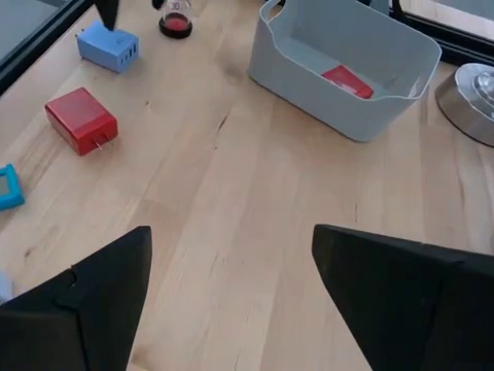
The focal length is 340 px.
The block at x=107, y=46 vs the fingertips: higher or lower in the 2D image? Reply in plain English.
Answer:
The block at x=107, y=46 is higher in the 2D image.
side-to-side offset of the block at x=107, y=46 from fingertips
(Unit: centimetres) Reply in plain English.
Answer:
To line the gripper up with the block at x=107, y=46, it needs to move 12.3 cm to the left.
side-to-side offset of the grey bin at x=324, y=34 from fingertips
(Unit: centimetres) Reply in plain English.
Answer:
To line the gripper up with the grey bin, it needs to move 15.4 cm to the right.
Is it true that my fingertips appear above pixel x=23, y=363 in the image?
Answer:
Yes.
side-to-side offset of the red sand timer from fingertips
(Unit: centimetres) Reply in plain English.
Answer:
To line the gripper up with the red sand timer, it needs to move 5.0 cm to the left.
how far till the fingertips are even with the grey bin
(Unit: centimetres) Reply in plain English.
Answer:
The forward distance from the fingertips along the tool axis to the grey bin is 40.9 cm.
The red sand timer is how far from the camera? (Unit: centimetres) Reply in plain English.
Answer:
From the lens, the red sand timer is about 44.7 cm away.
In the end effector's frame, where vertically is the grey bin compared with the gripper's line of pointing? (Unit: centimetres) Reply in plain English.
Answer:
The up/down offset of the grey bin from the tool axis, in the tool frame, is 8.8 cm up.
